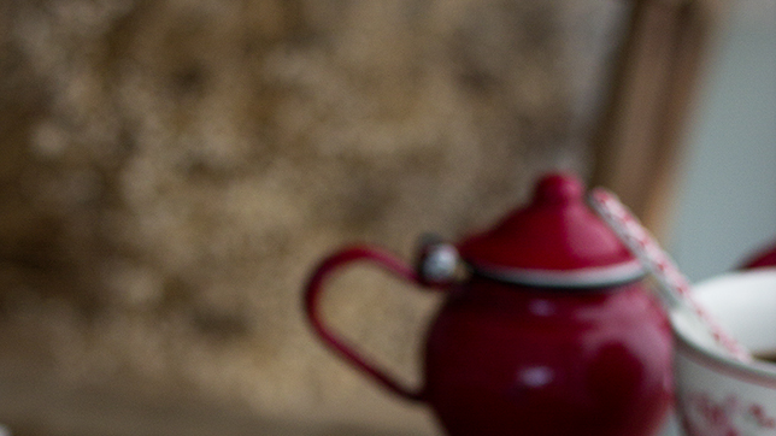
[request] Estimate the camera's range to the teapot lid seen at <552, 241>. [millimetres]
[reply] 848
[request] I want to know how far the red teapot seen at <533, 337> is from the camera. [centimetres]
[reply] 84.8
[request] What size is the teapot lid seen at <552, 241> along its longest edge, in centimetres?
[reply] 7.5
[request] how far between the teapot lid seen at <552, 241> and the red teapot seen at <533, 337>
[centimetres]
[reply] 4.2
